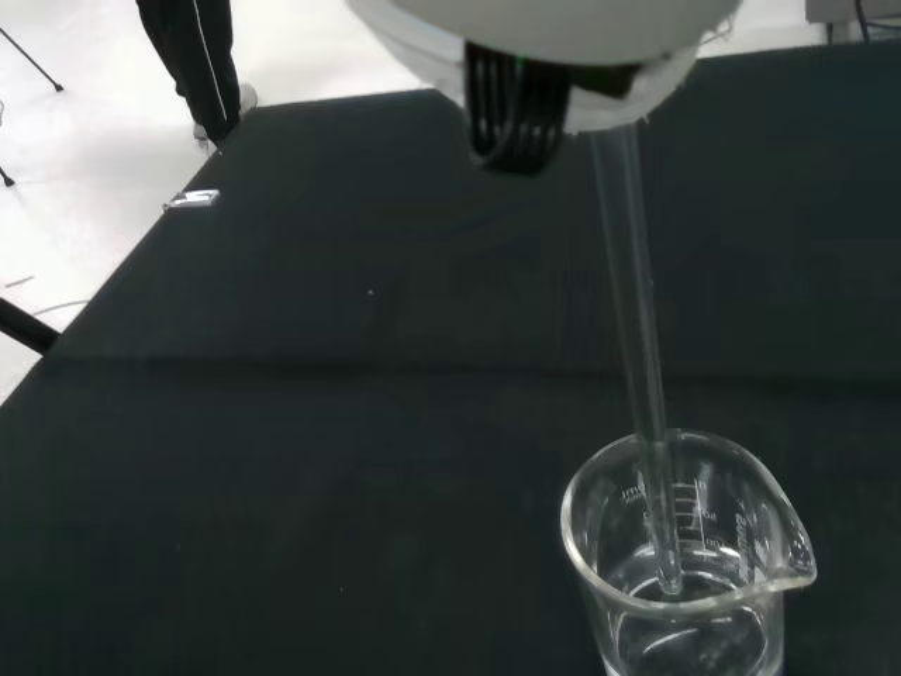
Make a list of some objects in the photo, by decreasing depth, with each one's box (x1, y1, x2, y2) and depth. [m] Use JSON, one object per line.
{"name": "small silver object", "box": [163, 189, 220, 211], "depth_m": 0.708}
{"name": "clear glass beaker", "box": [562, 430, 817, 676], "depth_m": 0.304}

